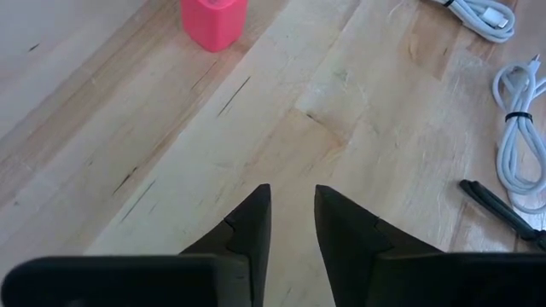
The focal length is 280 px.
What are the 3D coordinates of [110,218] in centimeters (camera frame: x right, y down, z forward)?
(-8.3, 3.4, 14.1)

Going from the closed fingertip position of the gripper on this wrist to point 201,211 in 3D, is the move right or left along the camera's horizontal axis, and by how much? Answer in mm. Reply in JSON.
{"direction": "left", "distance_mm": 49}

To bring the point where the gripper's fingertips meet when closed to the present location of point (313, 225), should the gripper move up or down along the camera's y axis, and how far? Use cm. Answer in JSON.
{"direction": "down", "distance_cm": 2.4}

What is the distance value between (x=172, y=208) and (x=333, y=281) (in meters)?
0.096

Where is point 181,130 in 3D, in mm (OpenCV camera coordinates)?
(-53, -12, 163)

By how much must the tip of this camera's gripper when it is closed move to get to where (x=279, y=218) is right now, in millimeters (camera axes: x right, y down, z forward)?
(-6, 19, 49)

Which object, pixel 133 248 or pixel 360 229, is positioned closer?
pixel 360 229

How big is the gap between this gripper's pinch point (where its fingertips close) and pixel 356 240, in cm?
4.1

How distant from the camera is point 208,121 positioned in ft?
0.551

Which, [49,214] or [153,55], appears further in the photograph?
[153,55]

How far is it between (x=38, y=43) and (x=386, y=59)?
0.756 feet

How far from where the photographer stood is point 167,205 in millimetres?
149

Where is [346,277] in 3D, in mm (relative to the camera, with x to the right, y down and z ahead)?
(21, 34, 76)

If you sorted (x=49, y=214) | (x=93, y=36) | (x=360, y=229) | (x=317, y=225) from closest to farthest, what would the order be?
(x=360, y=229) → (x=317, y=225) → (x=49, y=214) → (x=93, y=36)

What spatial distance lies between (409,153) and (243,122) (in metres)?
0.115

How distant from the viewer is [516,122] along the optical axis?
201mm

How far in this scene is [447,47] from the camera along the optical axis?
9.09 inches

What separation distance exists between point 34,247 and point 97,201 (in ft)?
0.107

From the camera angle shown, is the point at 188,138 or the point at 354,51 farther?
the point at 354,51

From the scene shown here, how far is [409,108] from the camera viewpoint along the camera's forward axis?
20.2 cm

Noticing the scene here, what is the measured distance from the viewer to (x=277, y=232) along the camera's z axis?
0.510 feet

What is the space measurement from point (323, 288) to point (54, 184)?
0.497 feet

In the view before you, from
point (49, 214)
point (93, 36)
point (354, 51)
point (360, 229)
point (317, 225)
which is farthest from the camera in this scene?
point (354, 51)

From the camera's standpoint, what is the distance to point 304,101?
0.186 m

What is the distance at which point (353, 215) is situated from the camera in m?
0.079

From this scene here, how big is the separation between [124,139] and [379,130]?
16.1 cm

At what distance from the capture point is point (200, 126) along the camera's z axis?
0.544 ft
